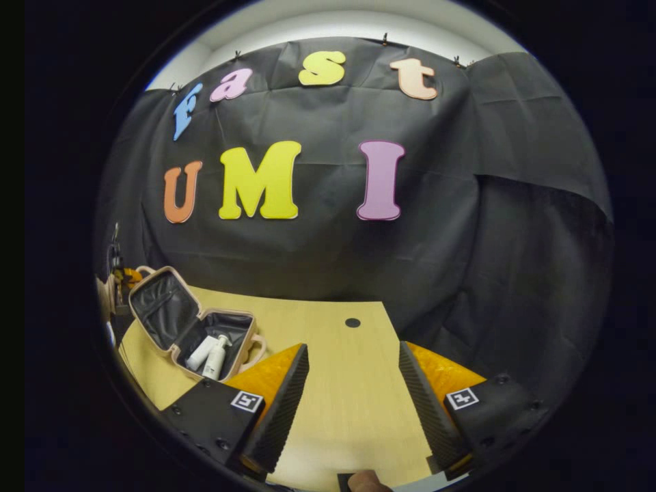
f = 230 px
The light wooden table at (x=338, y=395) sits 17.0in from the camera.
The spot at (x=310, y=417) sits 14.1in from the camera.
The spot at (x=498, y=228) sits 28.5in from the camera.
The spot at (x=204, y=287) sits 36.3in from the camera.
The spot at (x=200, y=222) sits 33.3in from the camera.
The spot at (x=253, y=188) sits 31.4in from the camera.
